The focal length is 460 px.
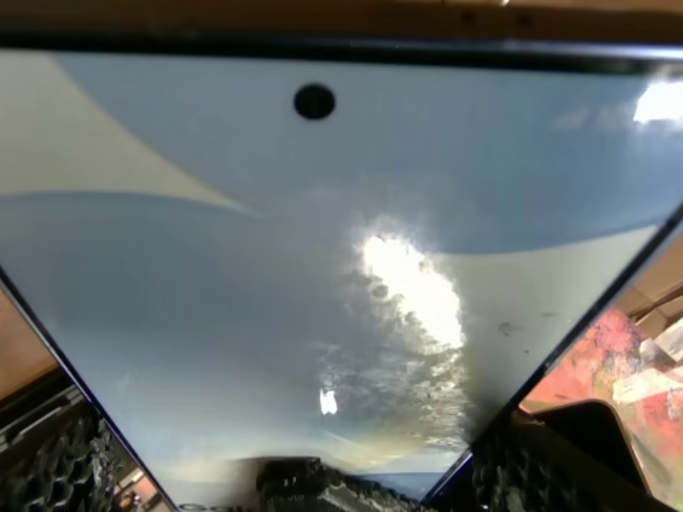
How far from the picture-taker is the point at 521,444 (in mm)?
81

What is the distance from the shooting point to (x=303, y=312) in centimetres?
6.7

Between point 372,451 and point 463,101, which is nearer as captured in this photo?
point 463,101

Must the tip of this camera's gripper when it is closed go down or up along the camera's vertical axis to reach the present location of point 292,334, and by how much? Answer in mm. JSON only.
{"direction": "up", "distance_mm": 22}

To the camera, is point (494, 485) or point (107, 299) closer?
point (107, 299)

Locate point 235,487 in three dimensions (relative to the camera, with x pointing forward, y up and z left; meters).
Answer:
(0.110, -0.056, 0.026)

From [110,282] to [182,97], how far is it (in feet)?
0.098

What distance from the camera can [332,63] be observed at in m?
0.043

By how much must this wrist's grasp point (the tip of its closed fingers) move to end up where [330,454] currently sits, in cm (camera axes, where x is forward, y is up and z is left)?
(0.6, -1.0, -0.6)

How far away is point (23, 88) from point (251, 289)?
35mm

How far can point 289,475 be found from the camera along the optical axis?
10.2 centimetres

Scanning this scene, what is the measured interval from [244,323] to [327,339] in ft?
0.043

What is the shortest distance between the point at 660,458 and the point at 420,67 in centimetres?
121.2

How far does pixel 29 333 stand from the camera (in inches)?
10.69

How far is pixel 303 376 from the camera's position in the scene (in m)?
0.079

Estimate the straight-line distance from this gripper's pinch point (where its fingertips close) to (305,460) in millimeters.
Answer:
14

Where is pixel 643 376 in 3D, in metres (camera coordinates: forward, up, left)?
(0.925, -0.231, -0.577)

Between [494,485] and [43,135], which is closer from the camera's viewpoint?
[43,135]

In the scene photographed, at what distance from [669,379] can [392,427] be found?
1019 mm

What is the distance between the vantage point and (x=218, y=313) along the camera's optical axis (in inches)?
2.60

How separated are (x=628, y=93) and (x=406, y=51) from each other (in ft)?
0.072

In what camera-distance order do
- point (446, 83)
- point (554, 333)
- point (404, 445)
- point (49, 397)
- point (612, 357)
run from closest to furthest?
point (446, 83) → point (554, 333) → point (404, 445) → point (49, 397) → point (612, 357)

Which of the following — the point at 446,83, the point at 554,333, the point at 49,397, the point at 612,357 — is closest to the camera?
the point at 446,83

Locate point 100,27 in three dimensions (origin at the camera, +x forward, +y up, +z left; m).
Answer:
(0.040, 0.021, 0.022)

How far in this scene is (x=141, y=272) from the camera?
0.195 ft

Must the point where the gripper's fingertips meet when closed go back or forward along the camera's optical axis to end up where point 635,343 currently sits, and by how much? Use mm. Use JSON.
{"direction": "forward", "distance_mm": 810}

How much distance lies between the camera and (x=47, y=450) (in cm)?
6.5
